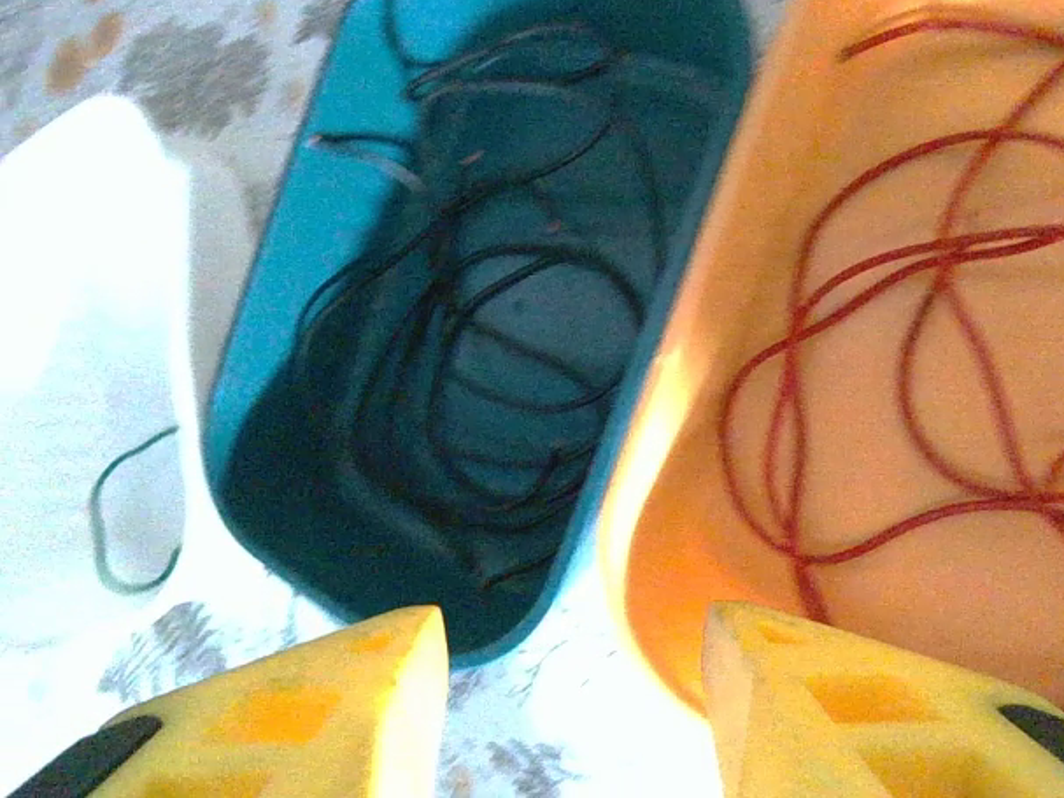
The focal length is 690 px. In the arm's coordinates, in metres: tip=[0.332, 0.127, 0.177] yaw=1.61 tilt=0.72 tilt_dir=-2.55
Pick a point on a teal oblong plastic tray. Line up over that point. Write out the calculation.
Teal oblong plastic tray: at (668, 7)
Spot straight below the gripper: (759, 544)
Offset right in the picture ≈ -0.013 m
Offset up in the picture ≈ 0.181 m
Picture right, in the arm's axes = (cos(yaw), sin(yaw)) = (cos(1.61), sin(1.61)) = (-0.039, 0.999)
Picture up, in the arm's axes = (-sin(yaw), cos(yaw)) = (-0.999, -0.039)
Move = offset right * picture right + offset up * picture up = -0.013 * (-0.039, 0.999) + 0.181 * (-0.999, -0.039) = (-0.180, -0.020) m
Goal = tip + move = (0.332, 0.127) + (-0.180, -0.020) = (0.152, 0.107) m
Distance to move = sqrt((-0.180)^2 + (-0.020)^2) = 0.181 m
Lined up before moving (within 0.02 m)? 0.181 >= 0.02, so no
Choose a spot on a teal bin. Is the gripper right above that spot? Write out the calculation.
Teal bin: at (477, 244)
Spot straight below the gripper: (759, 544)
Offset right in the picture ≈ -0.111 m
Offset up in the picture ≈ 0.124 m
Picture right, in the arm's axes = (cos(yaw), sin(yaw)) = (cos(1.61), sin(1.61)) = (-0.039, 0.999)
Picture up, in the arm's axes = (-sin(yaw), cos(yaw)) = (-0.999, -0.039)
Move = offset right * picture right + offset up * picture up = -0.111 * (-0.039, 0.999) + 0.124 * (-0.999, -0.039) = (-0.120, -0.116) m
Goal = tip + move = (0.332, 0.127) + (-0.120, -0.116) = (0.212, 0.011) m
Distance to move = sqrt((-0.120)^2 + (-0.116)^2) = 0.167 m
Lined up (within 0.02 m)? 0.167 >= 0.02, so no
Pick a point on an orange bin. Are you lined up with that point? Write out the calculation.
Orange bin: at (956, 404)
Spot straight below the gripper: (759, 544)
Offset right in the picture ≈ 0.064 m
Offset up in the picture ≈ 0.044 m
Picture right, in the arm's axes = (cos(yaw), sin(yaw)) = (cos(1.61), sin(1.61)) = (-0.039, 0.999)
Picture up, in the arm's axes = (-sin(yaw), cos(yaw)) = (-0.999, -0.039)
Move = offset right * picture right + offset up * picture up = 0.064 * (-0.039, 0.999) + 0.044 * (-0.999, -0.039) = (-0.046, 0.062) m
Goal = tip + move = (0.332, 0.127) + (-0.046, 0.062) = (0.286, 0.189) m
Distance to move = sqrt((-0.046)^2 + 0.062^2) = 0.077 m
Lined up (within 0.02 m)? 0.077 >= 0.02, so no
